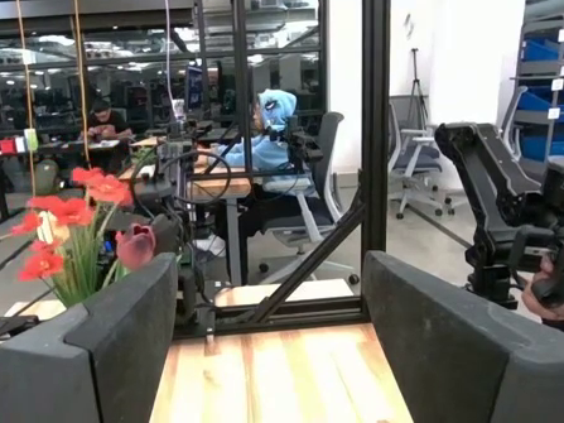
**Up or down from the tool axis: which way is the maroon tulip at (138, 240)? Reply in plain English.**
In the end effector's frame, the vertical direction toward the maroon tulip at (138, 240) is down.

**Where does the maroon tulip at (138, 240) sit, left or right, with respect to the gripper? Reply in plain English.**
In the photo, the maroon tulip at (138, 240) is found to the left of the gripper.

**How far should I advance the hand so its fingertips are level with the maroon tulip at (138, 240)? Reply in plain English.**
Along the tool axis, the maroon tulip at (138, 240) sits beyond the tool tip by 26.9 cm.

